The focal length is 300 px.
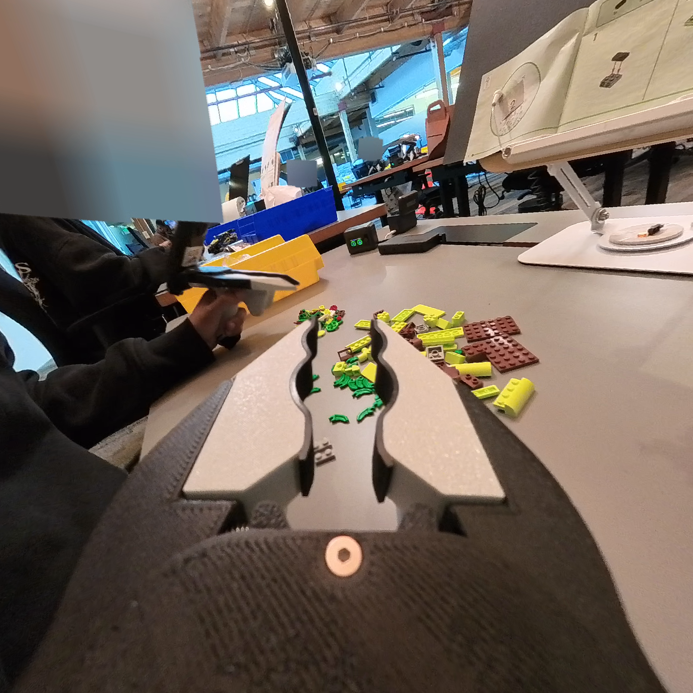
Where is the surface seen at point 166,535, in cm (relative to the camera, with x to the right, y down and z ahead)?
(-3.4, 3.5, 5.6)

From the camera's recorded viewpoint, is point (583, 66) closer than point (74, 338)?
Yes

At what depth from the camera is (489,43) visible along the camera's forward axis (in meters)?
0.391

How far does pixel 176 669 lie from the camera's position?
0.127ft

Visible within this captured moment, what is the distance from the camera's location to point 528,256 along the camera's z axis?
423 millimetres

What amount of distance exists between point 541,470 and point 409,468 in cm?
3.0

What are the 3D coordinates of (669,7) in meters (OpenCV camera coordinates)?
(0.254, -0.266, 0.238)

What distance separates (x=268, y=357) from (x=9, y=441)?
28.9 cm

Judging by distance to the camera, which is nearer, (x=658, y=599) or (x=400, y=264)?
(x=658, y=599)

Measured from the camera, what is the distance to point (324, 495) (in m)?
0.202

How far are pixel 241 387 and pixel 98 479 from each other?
0.293m

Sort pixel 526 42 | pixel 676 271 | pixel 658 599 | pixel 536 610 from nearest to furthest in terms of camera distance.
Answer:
pixel 536 610
pixel 658 599
pixel 676 271
pixel 526 42

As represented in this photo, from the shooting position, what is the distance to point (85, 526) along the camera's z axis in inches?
9.04

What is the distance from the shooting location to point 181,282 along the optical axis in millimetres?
445

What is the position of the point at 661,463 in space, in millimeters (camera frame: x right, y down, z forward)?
(163, 61, 157)

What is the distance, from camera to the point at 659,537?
0.434 ft

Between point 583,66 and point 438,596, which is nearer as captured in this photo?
point 438,596

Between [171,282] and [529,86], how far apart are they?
513 mm

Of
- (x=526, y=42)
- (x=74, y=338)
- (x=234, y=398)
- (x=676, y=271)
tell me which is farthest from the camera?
(x=74, y=338)

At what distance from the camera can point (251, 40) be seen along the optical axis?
4.955 m

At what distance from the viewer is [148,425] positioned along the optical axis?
365mm

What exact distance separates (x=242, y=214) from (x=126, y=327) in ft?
6.113

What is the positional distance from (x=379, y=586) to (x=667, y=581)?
0.506 feet
